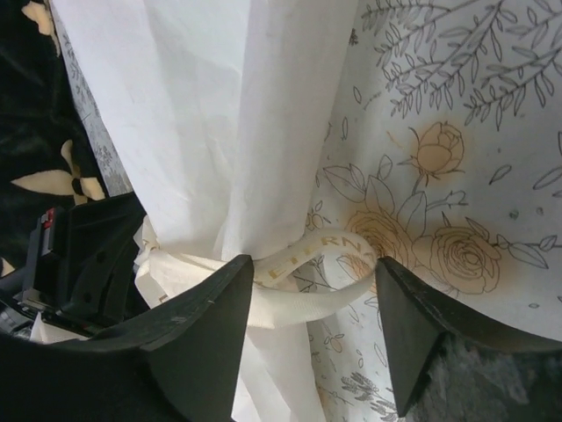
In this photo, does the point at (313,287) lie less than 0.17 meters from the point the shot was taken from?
No
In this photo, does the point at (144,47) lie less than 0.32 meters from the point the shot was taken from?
Yes
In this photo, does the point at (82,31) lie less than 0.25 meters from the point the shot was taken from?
Yes
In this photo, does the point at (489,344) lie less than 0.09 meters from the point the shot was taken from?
Yes
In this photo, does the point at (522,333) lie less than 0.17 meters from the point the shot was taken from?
Yes
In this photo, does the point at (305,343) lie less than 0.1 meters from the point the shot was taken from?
No
